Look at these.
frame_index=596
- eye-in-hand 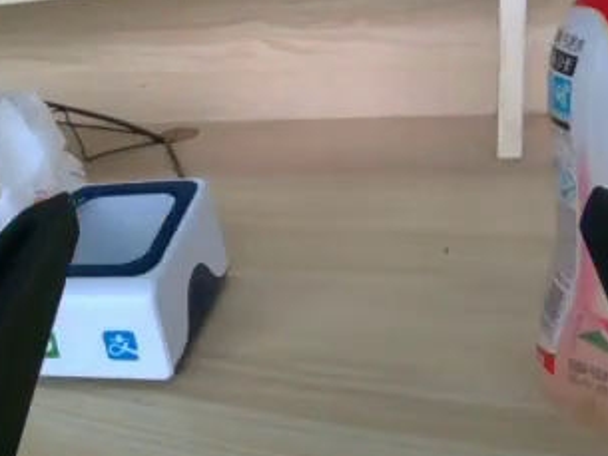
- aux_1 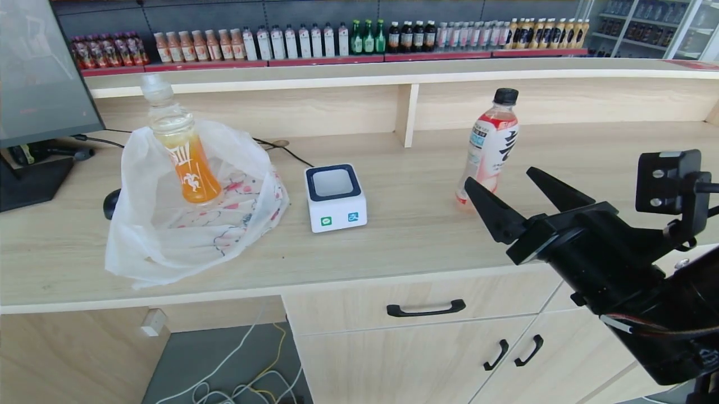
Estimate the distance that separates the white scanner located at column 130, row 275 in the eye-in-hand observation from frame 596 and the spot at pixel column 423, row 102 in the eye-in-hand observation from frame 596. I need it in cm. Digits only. 36.3
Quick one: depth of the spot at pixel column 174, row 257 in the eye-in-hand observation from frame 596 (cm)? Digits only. 33.2
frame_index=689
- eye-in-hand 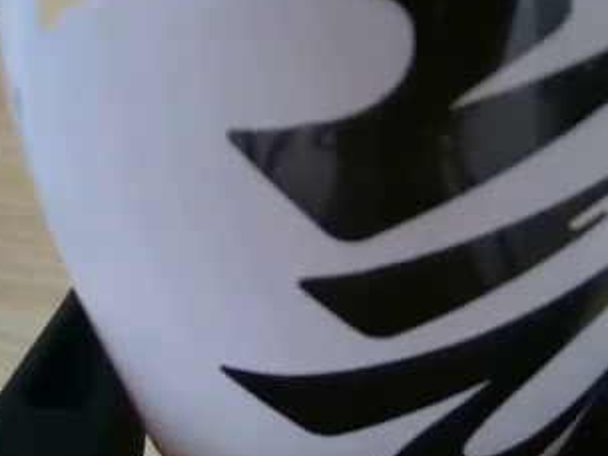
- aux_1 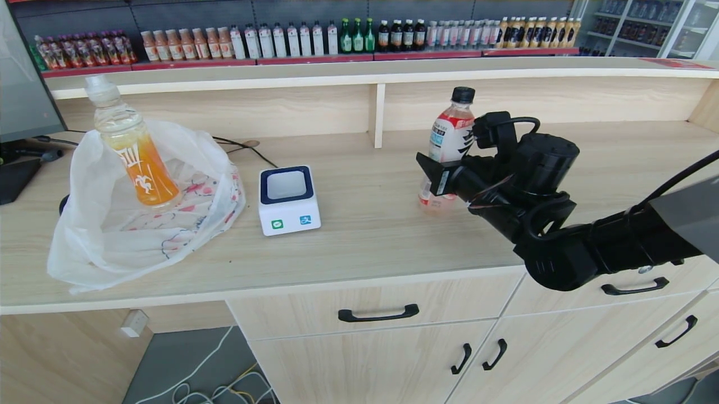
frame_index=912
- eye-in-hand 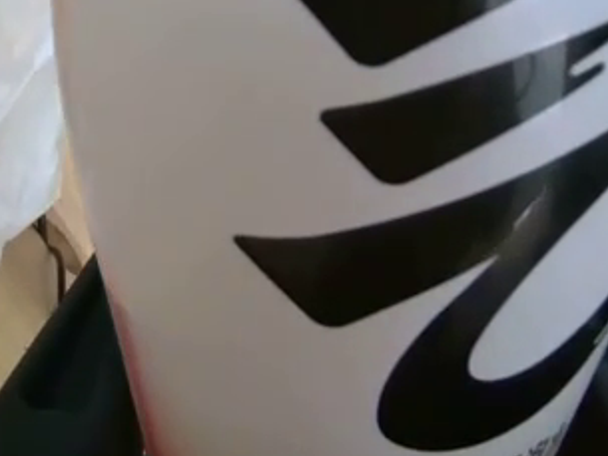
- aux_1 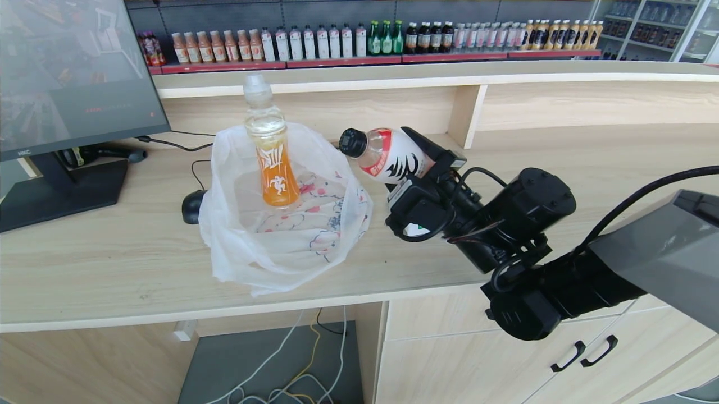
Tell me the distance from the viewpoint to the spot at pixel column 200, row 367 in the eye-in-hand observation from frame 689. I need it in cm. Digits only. 6.7
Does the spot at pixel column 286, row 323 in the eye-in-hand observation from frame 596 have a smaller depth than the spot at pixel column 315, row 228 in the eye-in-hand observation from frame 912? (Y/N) N.
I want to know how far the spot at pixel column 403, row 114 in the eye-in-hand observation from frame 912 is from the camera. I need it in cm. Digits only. 5.2
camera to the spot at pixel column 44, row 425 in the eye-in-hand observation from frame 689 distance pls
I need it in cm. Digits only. 7.7
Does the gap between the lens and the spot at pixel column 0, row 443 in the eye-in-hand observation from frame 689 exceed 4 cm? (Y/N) Y.
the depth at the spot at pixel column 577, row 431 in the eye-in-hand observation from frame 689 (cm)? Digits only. 8.7
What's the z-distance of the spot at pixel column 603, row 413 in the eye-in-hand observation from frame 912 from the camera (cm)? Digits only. 7.9
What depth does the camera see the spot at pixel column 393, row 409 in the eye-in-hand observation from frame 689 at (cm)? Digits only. 6.5
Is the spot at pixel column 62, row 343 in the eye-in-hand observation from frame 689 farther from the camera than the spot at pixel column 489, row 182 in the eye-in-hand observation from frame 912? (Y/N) Y.
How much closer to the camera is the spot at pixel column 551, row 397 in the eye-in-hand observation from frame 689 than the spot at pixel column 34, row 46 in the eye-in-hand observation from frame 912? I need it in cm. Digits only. 17.6
